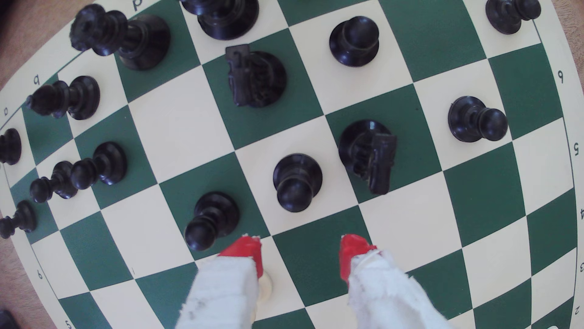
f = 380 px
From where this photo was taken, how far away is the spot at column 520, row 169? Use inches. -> 5.7 in
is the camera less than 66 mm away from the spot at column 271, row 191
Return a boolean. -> false
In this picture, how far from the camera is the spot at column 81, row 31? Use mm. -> 87 mm
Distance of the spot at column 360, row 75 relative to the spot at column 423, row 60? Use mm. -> 27 mm
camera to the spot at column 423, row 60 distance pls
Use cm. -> 13.7 cm
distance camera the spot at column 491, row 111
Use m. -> 0.114 m
